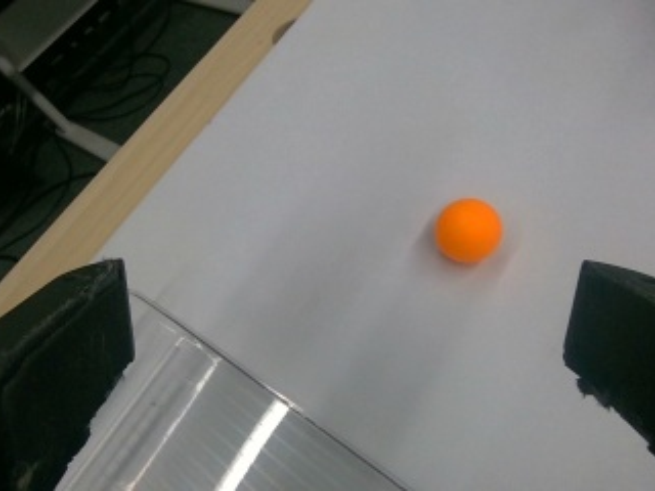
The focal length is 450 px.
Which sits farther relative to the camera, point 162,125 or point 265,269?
point 162,125

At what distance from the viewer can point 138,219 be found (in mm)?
386

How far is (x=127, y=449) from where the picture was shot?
0.29 metres

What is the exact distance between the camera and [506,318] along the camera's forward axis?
0.28 meters

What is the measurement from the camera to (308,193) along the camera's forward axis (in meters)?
0.36

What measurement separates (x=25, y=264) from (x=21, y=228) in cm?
121.7

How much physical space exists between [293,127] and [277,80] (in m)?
0.07

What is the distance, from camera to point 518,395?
0.26 meters

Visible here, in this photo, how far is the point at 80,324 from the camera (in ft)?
0.22

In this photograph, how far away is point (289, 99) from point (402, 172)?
0.14 metres

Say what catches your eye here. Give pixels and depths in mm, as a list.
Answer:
- ball [471,230]: 269 mm

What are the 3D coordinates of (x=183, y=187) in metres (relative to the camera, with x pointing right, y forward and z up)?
(-0.129, 0.391, 0.052)

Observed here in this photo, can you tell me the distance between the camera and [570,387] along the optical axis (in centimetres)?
25.1

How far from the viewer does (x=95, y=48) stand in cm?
187.9

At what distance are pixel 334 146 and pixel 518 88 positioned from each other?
15.2cm

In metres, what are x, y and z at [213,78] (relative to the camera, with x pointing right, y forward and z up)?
(-0.125, 0.481, 0.183)

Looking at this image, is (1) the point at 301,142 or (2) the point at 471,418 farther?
(1) the point at 301,142

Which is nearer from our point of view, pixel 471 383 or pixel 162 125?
pixel 471 383
